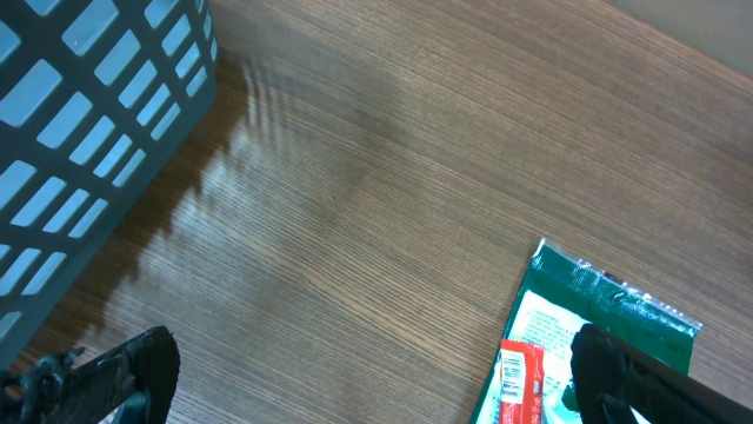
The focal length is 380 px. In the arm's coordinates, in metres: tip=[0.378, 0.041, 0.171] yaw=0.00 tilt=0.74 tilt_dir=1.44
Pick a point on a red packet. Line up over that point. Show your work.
Red packet: pixel (521, 371)
Where the gripper would land: (346, 331)
Gap right in the picture ≈ 0.127 m
Gap up in the picture ≈ -0.027 m
Picture right, in the arm's axes = (cos(yaw), sin(yaw)) = (cos(0.00), sin(0.00)) = (1.000, 0.000)
Picture up, in the arm's axes = (-sin(yaw), cos(yaw)) = (0.000, 1.000)
Move = gap right × picture right + gap up × picture up = 0.127 × (1.000, 0.000) + (-0.027) × (0.000, 1.000) = (0.127, -0.027) m
Goal = tip + move = (0.378, 0.041) + (0.127, -0.027) = (0.505, 0.014) m
Length of the move = √(0.127² + (-0.027)²) = 0.130 m
Lined up before the move (within 0.02 m)? 0.130 ≥ 0.02, so no
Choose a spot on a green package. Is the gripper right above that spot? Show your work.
Green package: pixel (573, 295)
Where the gripper would land: (346, 331)
Gap right in the picture ≈ 0.175 m
Gap up in the picture ≈ 0.028 m
Picture right, in the arm's axes = (cos(yaw), sin(yaw)) = (cos(0.00), sin(0.00)) = (1.000, 0.000)
Picture up, in the arm's axes = (-sin(yaw), cos(yaw)) = (0.000, 1.000)
Move = gap right × picture right + gap up × picture up = 0.175 × (1.000, 0.000) + 0.028 × (0.000, 1.000) = (0.175, 0.028) m
Goal = tip + move = (0.378, 0.041) + (0.175, 0.028) = (0.553, 0.069) m
Length of the move = √(0.175² + 0.028²) = 0.177 m
Lined up (within 0.02 m)? 0.177 ≥ 0.02, so no
